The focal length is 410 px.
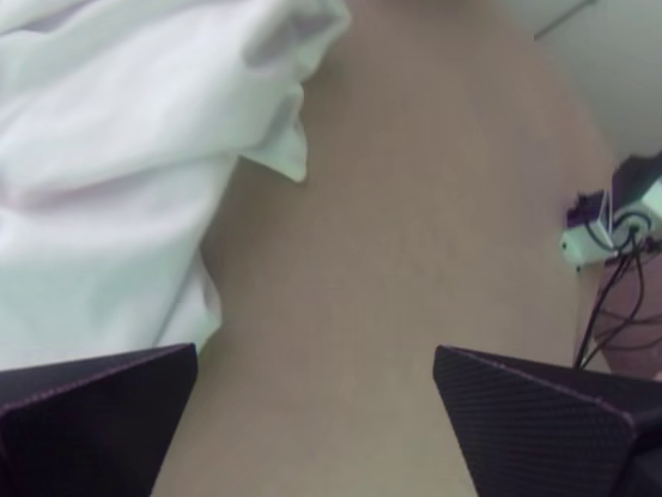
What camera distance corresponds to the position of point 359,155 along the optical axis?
0.34 m

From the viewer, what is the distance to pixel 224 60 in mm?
224

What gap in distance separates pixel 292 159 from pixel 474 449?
24.4cm

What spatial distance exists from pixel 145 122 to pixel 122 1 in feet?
0.39

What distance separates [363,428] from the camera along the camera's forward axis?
28.7cm

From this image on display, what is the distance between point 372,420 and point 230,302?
139mm

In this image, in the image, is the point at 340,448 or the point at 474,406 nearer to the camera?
the point at 474,406

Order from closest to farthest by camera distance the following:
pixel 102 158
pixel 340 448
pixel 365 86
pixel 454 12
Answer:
pixel 102 158 → pixel 340 448 → pixel 365 86 → pixel 454 12

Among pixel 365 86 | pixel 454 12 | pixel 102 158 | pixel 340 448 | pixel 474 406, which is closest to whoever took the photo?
pixel 474 406

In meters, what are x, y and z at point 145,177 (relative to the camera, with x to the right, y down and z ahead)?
(-0.111, -0.043, 0.227)

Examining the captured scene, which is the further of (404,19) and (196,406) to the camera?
(404,19)

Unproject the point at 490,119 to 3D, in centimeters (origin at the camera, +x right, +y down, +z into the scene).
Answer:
(18.2, -14.7, 43.1)

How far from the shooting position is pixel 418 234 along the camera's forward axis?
346 millimetres

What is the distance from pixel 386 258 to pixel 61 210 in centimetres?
23.7

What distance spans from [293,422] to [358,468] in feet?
0.22

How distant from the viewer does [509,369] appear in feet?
0.24

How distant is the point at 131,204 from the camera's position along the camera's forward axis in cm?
22.2

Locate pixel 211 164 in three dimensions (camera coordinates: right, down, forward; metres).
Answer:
(-0.072, -0.051, 0.239)

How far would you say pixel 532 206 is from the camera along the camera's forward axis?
16.97 inches

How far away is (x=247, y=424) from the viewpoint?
0.826ft

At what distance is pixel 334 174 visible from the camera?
0.32 meters

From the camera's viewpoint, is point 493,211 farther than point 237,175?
Yes

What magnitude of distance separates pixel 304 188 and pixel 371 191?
59mm
